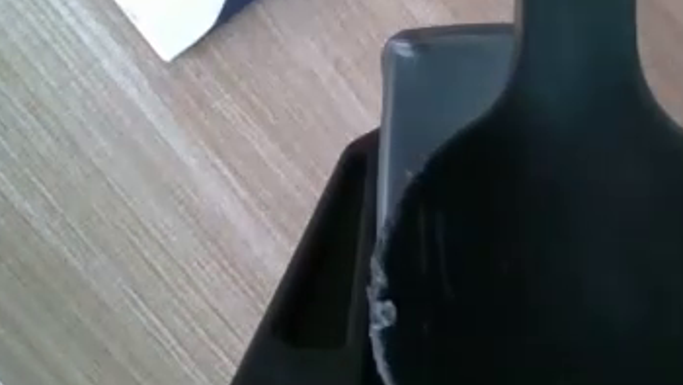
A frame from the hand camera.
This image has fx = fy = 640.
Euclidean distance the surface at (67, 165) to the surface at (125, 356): 3.5 inches
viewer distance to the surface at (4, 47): 11.8 inches
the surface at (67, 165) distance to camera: 11.7 inches
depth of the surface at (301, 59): 11.9 inches
